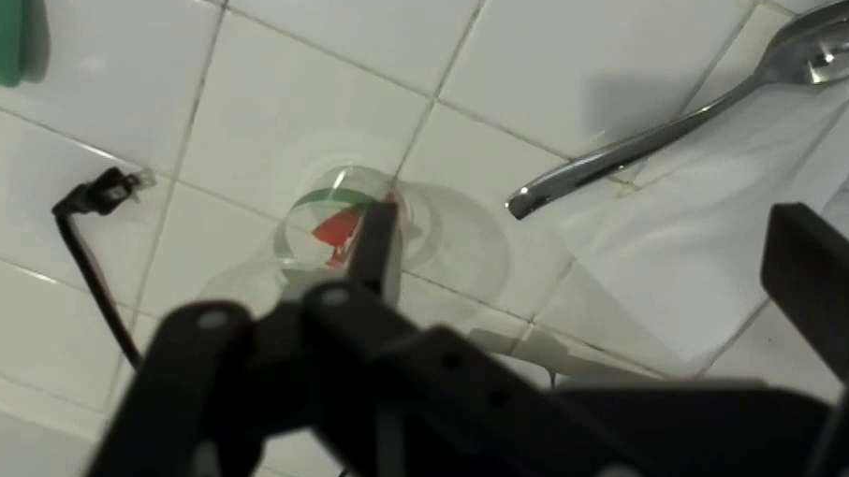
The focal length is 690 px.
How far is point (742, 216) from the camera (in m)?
0.35
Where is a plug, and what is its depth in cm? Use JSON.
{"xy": [95, 197], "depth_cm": 36.8}
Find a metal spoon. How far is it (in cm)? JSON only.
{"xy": [848, 36], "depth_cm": 28.9}
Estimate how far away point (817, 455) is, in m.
0.07
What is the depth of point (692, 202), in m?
0.35
